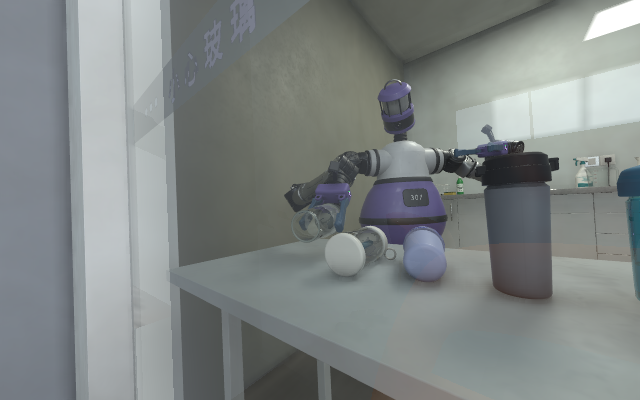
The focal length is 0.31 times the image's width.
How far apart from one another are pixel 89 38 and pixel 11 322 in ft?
2.488

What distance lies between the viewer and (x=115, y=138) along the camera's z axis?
20.48 inches

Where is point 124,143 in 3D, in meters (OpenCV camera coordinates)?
(-0.449, -0.130, 0.532)

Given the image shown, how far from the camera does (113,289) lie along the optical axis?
506mm

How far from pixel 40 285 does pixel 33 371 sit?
0.233m

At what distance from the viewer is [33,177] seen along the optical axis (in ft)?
2.156

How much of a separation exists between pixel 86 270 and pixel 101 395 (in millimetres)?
265

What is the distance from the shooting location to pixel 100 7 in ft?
1.678

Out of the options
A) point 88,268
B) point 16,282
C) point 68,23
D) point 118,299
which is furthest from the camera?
point 68,23

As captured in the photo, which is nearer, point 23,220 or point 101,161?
point 101,161

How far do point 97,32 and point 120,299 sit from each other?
58.8 centimetres

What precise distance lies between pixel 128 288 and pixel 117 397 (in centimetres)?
22.9

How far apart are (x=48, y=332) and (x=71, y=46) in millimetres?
799

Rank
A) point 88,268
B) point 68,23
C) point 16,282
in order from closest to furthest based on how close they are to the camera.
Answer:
1. point 88,268
2. point 16,282
3. point 68,23

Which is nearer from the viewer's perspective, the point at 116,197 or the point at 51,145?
the point at 116,197

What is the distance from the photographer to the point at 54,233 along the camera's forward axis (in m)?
0.682

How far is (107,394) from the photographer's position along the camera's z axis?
490 mm

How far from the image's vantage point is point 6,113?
62.7 cm

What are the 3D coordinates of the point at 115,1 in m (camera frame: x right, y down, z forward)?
(-0.470, -0.456, 0.532)

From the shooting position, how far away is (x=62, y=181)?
699mm

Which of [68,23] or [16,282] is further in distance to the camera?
[68,23]

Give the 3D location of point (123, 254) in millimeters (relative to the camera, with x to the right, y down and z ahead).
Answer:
(-442, 123, 521)

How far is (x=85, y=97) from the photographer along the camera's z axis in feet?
1.596
